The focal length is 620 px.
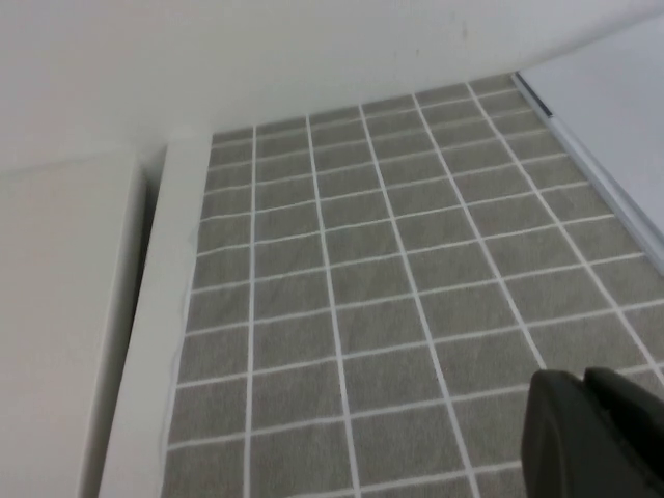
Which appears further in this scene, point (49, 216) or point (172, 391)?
point (49, 216)

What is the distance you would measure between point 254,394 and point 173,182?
25.3 centimetres

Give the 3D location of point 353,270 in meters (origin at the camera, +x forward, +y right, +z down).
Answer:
(0.406, 0.016, 0.008)

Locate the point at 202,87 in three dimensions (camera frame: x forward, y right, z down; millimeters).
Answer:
(539, -107, -146)

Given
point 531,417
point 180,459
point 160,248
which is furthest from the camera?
point 160,248

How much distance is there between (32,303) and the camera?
442 mm

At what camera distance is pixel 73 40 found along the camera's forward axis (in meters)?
0.498

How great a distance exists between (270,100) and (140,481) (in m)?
0.347

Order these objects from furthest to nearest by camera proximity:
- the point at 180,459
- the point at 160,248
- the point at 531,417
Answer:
the point at 160,248
the point at 180,459
the point at 531,417

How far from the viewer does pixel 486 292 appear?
1.204 ft

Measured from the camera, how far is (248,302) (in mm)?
402

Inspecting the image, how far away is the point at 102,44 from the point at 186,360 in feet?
0.921

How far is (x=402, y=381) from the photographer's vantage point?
1.087 ft

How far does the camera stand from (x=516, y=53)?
0.545 meters

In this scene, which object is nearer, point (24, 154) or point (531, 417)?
point (531, 417)

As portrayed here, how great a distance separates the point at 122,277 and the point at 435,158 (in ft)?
0.816

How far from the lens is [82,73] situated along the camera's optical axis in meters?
0.520

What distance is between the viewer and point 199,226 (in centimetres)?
47.8

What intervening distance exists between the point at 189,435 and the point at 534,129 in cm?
33.7

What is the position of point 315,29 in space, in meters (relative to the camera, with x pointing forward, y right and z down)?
(0.508, -0.010, -0.184)

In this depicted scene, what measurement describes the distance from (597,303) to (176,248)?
0.285m

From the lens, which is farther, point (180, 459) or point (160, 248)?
point (160, 248)

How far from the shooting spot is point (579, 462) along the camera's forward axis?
0.260ft
